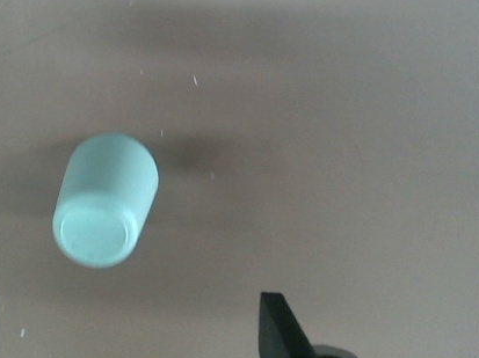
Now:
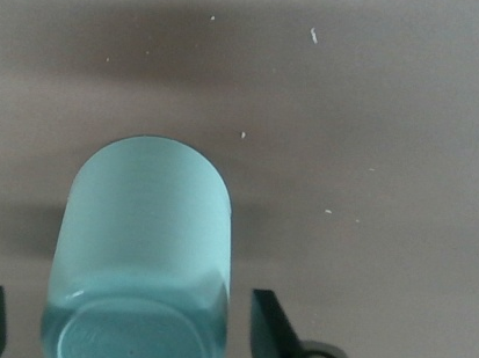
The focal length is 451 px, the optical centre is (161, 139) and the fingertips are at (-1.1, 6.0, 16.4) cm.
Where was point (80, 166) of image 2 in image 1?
[73, 152]
